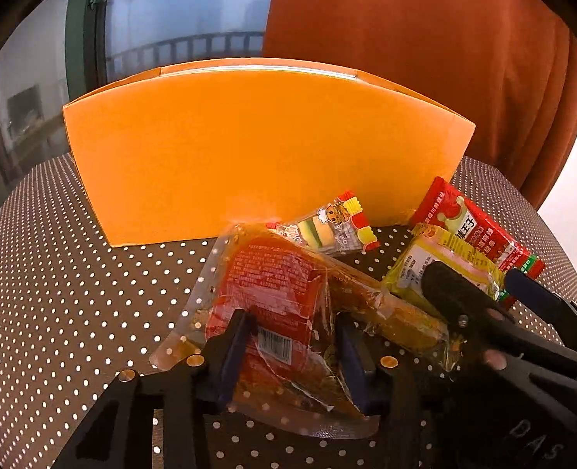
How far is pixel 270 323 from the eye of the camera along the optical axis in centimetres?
10.5

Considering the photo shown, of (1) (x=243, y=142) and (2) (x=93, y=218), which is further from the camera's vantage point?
(2) (x=93, y=218)

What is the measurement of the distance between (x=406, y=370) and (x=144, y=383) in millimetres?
87

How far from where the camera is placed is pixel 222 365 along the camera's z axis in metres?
0.070

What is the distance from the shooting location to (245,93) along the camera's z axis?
3.92 inches

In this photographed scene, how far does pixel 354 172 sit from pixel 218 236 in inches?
4.14

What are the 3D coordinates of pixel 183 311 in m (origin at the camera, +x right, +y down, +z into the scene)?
(-0.062, 0.044, 0.126)

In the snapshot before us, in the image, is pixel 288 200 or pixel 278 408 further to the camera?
pixel 288 200

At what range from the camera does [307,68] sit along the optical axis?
10.45 inches

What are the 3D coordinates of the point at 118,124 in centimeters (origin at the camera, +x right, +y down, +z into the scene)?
(-8.4, -5.7, 8.9)

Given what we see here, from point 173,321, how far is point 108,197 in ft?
0.284

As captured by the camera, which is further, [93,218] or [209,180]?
[93,218]

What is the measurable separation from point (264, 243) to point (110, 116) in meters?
0.106

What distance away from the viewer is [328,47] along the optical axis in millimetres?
274

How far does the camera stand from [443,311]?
9.0 cm

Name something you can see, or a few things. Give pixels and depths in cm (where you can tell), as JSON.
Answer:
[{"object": "small burger candy", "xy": [335, 229]}, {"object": "red-orange snack", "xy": [272, 291], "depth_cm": 11.0}, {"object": "orange box", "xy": [257, 147], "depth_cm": 12.5}]

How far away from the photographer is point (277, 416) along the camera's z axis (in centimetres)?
9.2

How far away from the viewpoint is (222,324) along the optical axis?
109 mm
